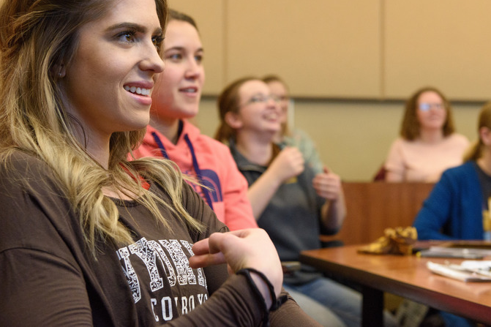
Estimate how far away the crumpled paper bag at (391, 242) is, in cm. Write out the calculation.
Edges: (358, 249), (412, 249)
Actual size ≈ 17.4 cm
Size in pixels = 412 - 358 = 54 px
Focal length ≈ 610 px
Depth = focal length · actual size / size in pixels = 610 · 17.4 / 54 = 196.6 cm
